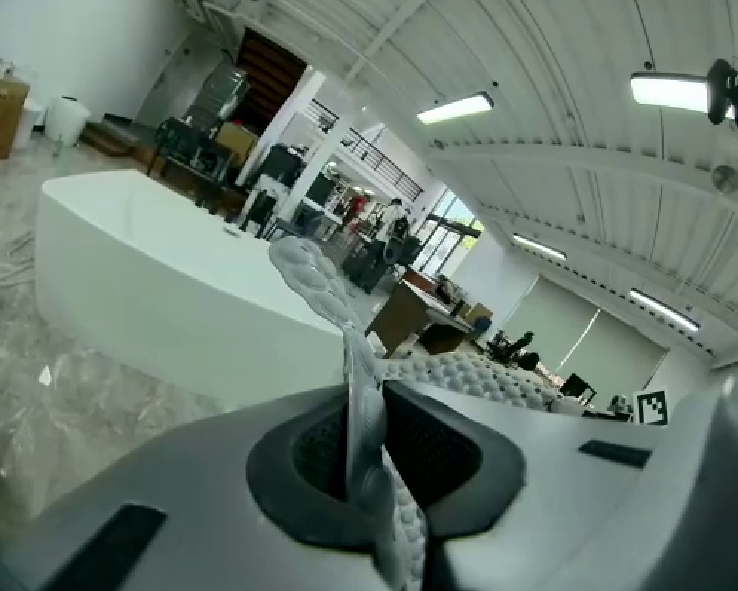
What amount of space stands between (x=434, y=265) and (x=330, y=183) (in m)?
3.02

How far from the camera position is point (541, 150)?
1.67m

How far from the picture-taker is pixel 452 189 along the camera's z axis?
13.282ft

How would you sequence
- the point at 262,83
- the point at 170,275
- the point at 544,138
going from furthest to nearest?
1. the point at 262,83
2. the point at 544,138
3. the point at 170,275

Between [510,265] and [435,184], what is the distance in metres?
2.66

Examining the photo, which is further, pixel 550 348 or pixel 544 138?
pixel 550 348

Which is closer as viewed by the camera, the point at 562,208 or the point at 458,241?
the point at 562,208

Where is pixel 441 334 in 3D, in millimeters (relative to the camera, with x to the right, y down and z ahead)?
(782, 436, 2351)

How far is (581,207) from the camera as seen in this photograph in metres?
2.08

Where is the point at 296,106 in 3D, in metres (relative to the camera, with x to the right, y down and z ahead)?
(-1.320, -3.262, 2.998)

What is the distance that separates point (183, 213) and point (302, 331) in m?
0.86

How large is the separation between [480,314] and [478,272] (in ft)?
3.31

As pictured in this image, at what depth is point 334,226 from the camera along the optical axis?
361.7 cm

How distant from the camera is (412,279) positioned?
4.53 m

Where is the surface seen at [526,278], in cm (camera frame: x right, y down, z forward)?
(360.9, -31.9, 446.5)

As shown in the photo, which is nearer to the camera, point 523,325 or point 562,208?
point 562,208

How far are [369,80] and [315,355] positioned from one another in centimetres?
380.3

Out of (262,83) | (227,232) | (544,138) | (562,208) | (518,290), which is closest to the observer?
(227,232)

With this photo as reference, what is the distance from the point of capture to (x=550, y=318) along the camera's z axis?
13.880ft

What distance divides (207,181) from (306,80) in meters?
2.19

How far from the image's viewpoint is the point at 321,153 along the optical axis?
2937 millimetres

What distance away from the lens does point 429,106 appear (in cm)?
233.4

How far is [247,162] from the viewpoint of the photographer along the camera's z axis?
2.81 metres
